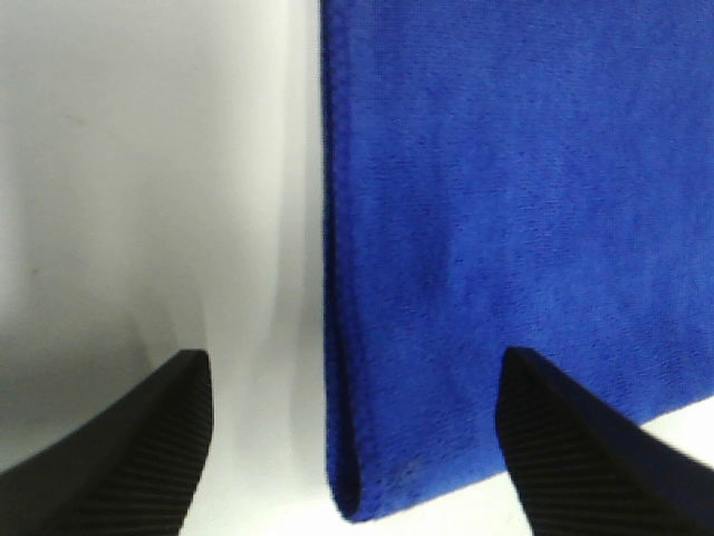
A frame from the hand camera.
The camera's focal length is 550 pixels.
**Which way must you shift to be aligned with the towel at pixel (519, 147): left or right?**
Right.

**What's the remaining forward stroke to the towel at pixel (519, 147) in cm?**
6.2cm.

**which way in the cam pic up or down so the jaws face the towel at pixel (519, 147)**
Up.

